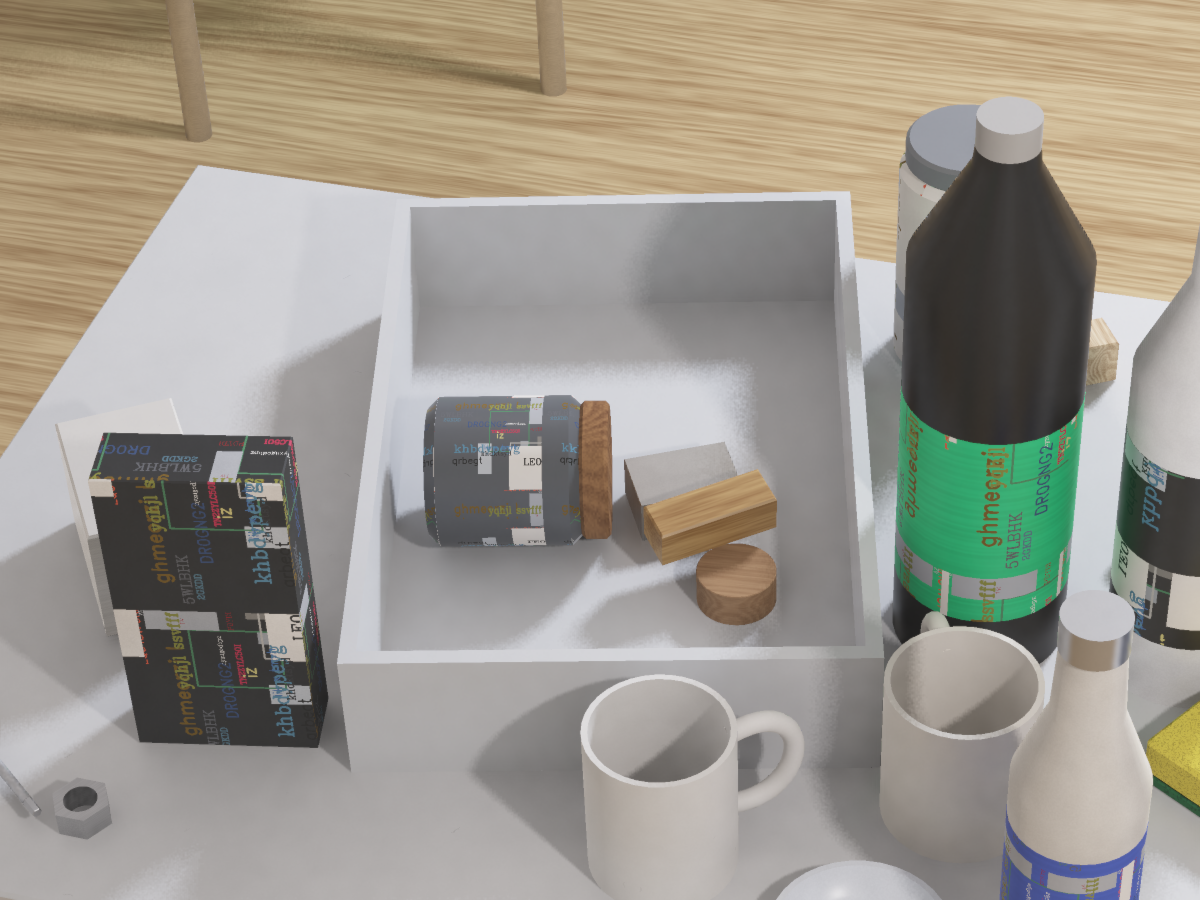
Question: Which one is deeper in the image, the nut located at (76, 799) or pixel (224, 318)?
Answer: pixel (224, 318)

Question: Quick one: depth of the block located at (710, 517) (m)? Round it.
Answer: 1.5

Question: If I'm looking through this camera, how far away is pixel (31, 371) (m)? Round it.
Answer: 2.8

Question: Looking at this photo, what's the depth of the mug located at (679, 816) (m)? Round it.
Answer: 1.3

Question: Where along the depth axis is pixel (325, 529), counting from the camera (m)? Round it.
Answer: 1.6

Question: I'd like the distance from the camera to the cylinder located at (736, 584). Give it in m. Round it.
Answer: 1.5

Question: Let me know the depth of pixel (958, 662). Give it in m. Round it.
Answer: 1.4

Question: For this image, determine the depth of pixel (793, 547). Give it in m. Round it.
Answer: 1.6

